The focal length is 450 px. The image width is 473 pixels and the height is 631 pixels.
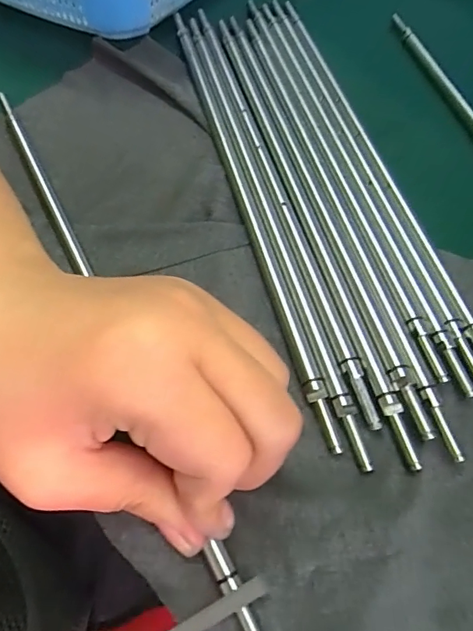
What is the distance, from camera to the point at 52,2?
0.268 m

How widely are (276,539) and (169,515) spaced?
0.037 m

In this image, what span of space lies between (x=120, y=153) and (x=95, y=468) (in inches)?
6.68

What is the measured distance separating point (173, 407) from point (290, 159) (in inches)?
6.13

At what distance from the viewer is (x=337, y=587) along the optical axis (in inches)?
5.25

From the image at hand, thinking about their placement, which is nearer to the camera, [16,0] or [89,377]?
[89,377]

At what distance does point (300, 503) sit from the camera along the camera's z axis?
0.477 ft

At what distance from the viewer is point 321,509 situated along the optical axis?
0.474ft

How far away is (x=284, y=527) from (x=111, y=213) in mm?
156

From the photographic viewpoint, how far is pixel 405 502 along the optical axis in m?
0.148

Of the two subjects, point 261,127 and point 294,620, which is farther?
point 261,127

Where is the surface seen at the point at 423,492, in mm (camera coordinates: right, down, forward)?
(64, 60, 152)

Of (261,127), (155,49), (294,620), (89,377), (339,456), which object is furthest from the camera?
(155,49)

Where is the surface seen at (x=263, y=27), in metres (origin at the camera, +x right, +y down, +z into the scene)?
(0.017, -0.181, 0.281)

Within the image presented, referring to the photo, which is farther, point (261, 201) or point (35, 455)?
point (261, 201)

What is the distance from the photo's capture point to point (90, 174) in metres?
0.227

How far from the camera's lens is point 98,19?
0.888ft

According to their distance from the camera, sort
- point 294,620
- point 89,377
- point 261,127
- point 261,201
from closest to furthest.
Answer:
point 89,377
point 294,620
point 261,201
point 261,127

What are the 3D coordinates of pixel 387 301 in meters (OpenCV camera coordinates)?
(0.062, -0.006, 0.183)

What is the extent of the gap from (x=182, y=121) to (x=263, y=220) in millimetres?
87

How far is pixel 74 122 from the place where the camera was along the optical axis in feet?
0.798

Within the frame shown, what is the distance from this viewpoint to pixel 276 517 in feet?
0.476

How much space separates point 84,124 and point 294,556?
23.1 centimetres
